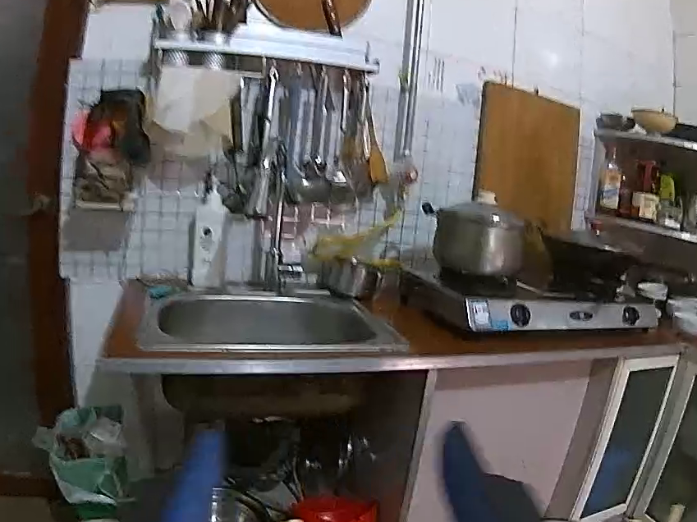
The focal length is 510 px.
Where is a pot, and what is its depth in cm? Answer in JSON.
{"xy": [479, 237], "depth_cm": 115.0}
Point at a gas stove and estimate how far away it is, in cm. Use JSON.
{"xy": [470, 304], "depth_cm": 105.0}
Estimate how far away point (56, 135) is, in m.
1.146
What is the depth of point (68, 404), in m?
1.346
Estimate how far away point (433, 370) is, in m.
0.976
